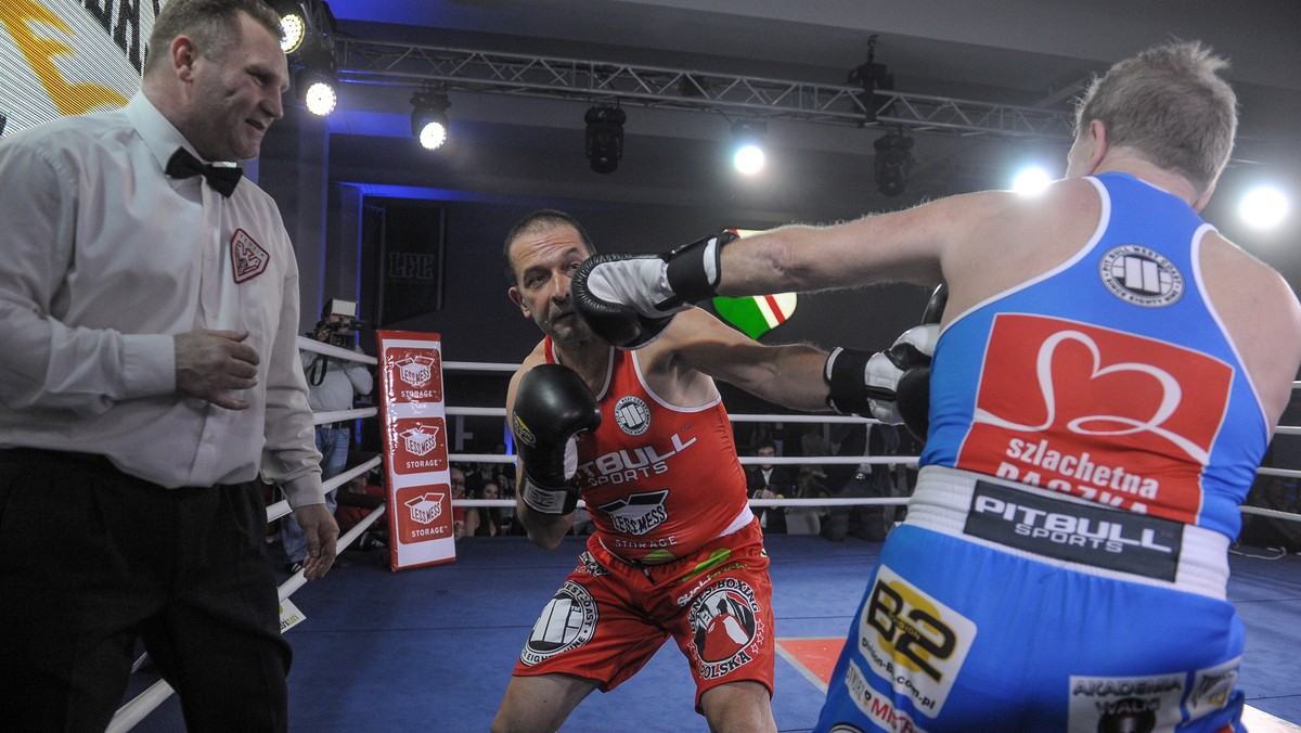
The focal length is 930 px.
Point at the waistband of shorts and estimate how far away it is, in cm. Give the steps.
Position in the image: (1060, 539)
Edges: (912, 494), (1227, 570)
Size in pixels = sqrt((1227 - 912)^2 + (570 - 494)^2) = 324 px
Actual size: about 39.6 cm
Depth = focal length * actual size / size in pixels = 930 * 39.6 / 324 = 113.7 cm
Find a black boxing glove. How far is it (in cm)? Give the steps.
Position in the image: (644, 290)
Edges: (579, 316), (735, 239)
Size in pixels = sqrt((735 - 579)^2 + (316 - 239)^2) = 174 px
Actual size: about 30.1 cm
Depth = focal length * actual size / size in pixels = 930 * 30.1 / 174 = 160.9 cm
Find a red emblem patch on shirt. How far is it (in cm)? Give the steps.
Position in the image: (1095, 413)
Edges: (981, 389), (1212, 439)
Size in pixels = sqrt((1212 - 981)^2 + (439 - 389)^2) = 236 px
Actual size: about 29.3 cm
Depth = focal length * actual size / size in pixels = 930 * 29.3 / 236 = 115.5 cm
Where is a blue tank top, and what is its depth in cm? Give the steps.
Position in the image: (1106, 374)
Edges: (937, 345), (1260, 402)
Size in pixels = sqrt((1260 - 937)^2 + (402 - 345)^2) = 328 px
Actual size: about 41.0 cm
Depth = focal length * actual size / size in pixels = 930 * 41.0 / 328 = 116.2 cm
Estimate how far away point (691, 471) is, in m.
2.11
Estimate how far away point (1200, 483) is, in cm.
115.2
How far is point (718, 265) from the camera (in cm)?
146.0
